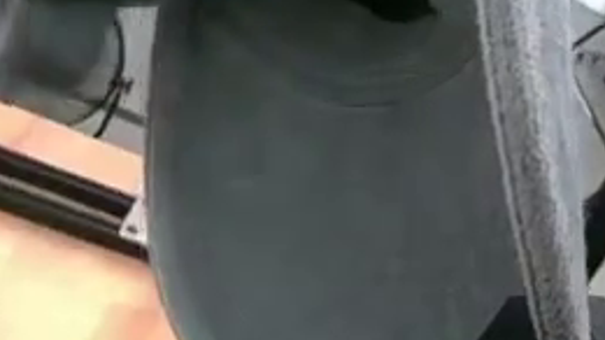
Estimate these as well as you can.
Operator: What's the camera's distance to the spot at pixel x=122, y=180? Answer in a sentence.
Robot: The picture puts the spot at pixel x=122, y=180 at a depth of 89.7 centimeters.
Operator: At what distance from the camera does the spot at pixel x=601, y=252 appear? Answer in a sentence.
Robot: The camera's distance to the spot at pixel x=601, y=252 comes out to 74.8 centimeters.
Operator: Of the spot at pixel x=550, y=257 and the spot at pixel x=422, y=299, which is a longer way from the camera? Answer in a sentence.
Robot: Of the spot at pixel x=550, y=257 and the spot at pixel x=422, y=299, the camera is farther from the spot at pixel x=422, y=299.
Operator: What's the camera depth reading for the spot at pixel x=224, y=187? Answer in a sentence.
Robot: From the lens, the spot at pixel x=224, y=187 is about 17.3 centimeters away.
